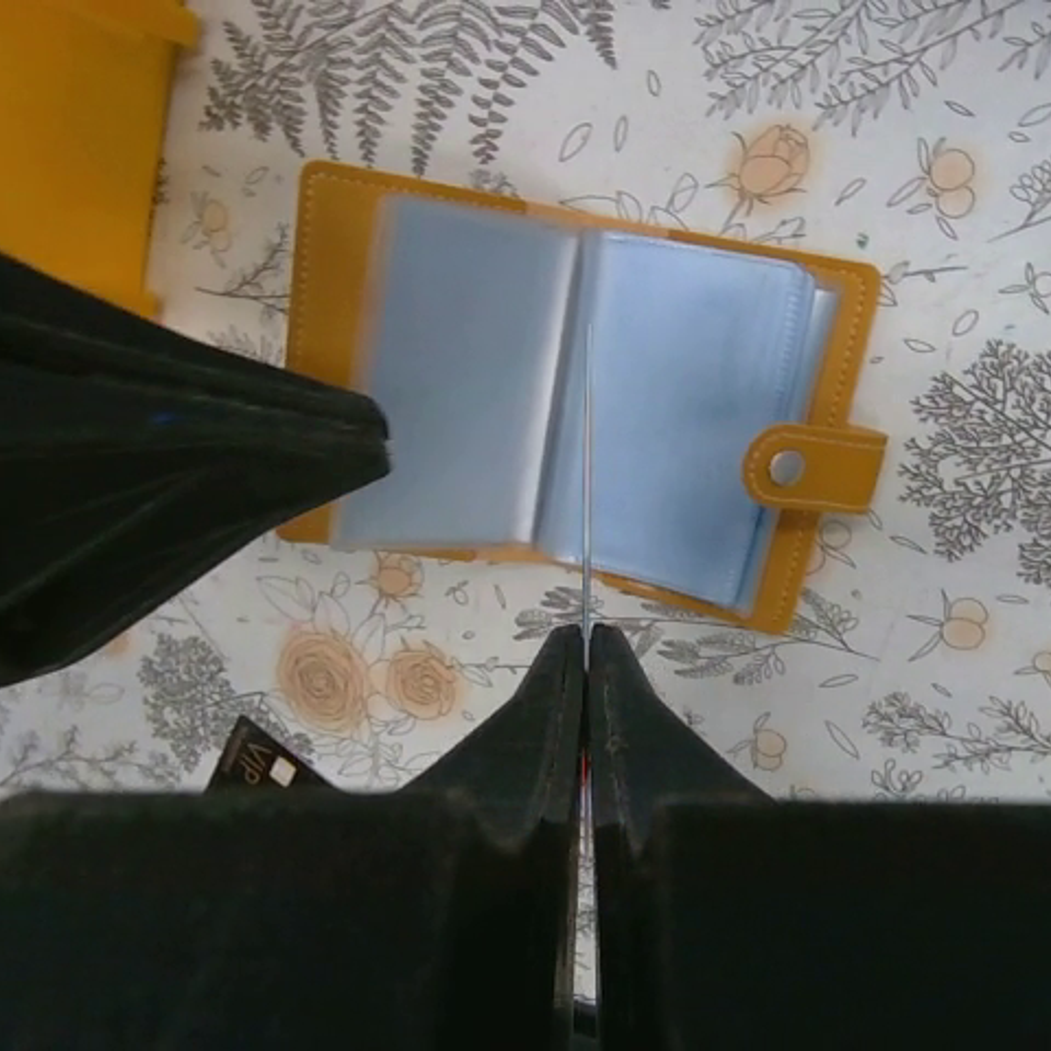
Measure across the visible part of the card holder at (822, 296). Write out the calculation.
Physical span ~ 15.7 cm
Edge pixels: (289, 348), (880, 459)
Span in the image = sqrt((880 - 289)**2 + (459 - 348)**2) = 601 px
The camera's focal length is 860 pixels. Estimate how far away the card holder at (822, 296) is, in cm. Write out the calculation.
Depth = focal length * physical span / span in the image = 860 * 15.7 / 601 = 22.5 cm
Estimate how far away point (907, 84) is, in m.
0.21
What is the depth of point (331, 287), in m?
0.22
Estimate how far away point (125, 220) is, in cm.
28.0
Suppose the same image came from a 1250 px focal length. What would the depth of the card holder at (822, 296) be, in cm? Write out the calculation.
Depth = focal length * physical span / span in the image = 1250 * 15.7 / 601 = 32.7 cm
